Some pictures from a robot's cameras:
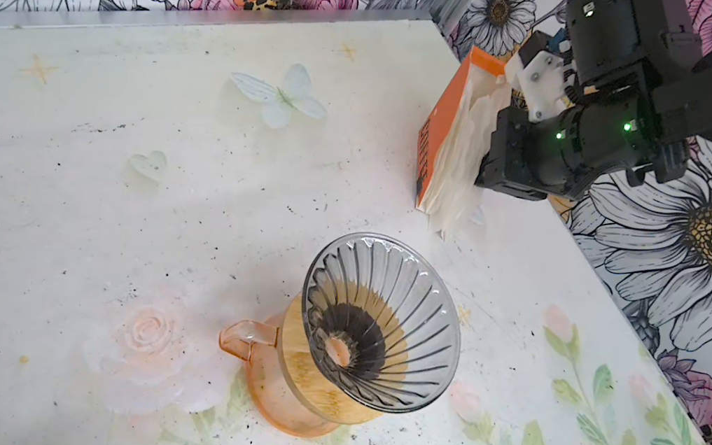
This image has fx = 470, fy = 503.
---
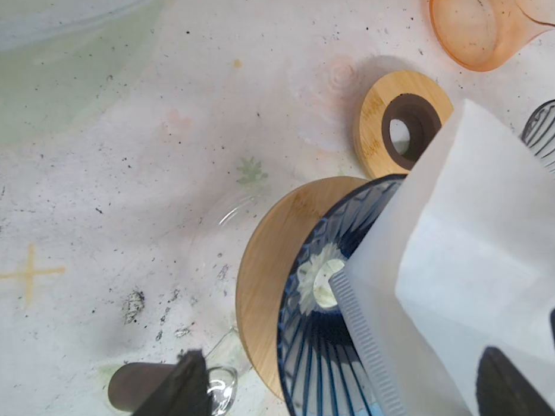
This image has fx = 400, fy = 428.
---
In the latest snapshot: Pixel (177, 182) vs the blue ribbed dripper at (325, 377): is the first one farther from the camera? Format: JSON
{"value": true}
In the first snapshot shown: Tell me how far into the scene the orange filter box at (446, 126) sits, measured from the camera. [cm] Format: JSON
{"value_cm": 54.8}
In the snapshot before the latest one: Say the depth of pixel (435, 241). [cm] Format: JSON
{"value_cm": 56.4}
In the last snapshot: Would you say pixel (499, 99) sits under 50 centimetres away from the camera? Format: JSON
{"value": true}
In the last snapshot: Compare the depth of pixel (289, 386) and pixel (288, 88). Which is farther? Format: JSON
{"value": "pixel (288, 88)"}
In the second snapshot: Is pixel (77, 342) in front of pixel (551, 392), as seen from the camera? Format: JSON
{"value": false}
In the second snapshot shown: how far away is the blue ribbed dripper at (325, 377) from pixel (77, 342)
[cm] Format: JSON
{"value_cm": 17.4}
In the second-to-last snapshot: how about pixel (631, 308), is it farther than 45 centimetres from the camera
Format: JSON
{"value": true}
